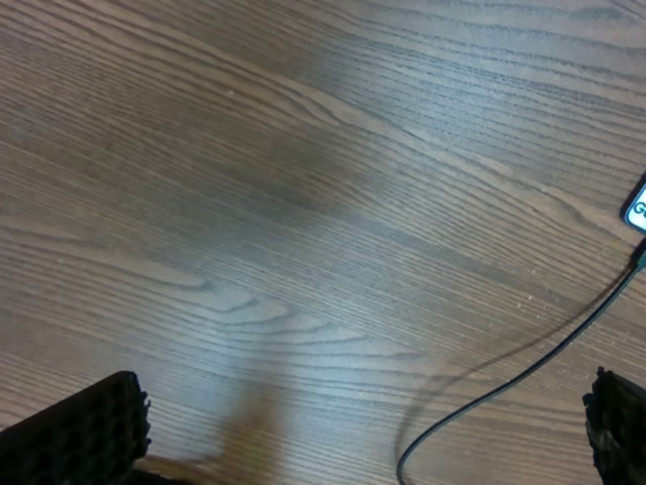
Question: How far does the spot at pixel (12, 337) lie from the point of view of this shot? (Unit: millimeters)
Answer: It's 373 millimeters away.

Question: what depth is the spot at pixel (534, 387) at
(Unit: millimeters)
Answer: Somewhere near 368 millimeters.

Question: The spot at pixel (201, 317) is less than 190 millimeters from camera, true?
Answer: no

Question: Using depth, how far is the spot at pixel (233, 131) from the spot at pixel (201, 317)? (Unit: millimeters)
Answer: I'd say 150 millimeters.

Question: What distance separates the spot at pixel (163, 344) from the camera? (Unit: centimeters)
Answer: Depth: 36.9 centimeters.

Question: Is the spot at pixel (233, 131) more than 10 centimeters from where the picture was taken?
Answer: yes

